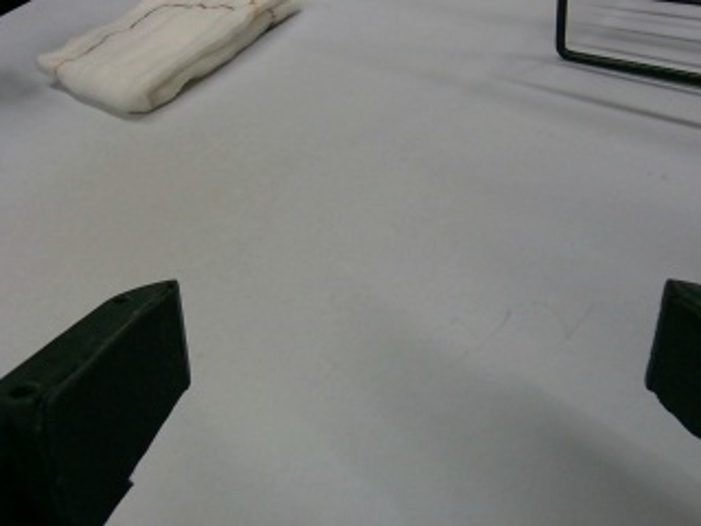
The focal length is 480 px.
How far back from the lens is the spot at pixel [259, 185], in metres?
approx. 0.225m
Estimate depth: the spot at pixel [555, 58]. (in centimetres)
approx. 22.8cm
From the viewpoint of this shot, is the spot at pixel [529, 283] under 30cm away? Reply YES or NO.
YES
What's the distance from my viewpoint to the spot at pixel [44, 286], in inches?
approx. 8.7in
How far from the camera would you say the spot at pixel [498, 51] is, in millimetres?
approx. 243mm
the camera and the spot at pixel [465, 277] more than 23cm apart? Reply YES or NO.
NO
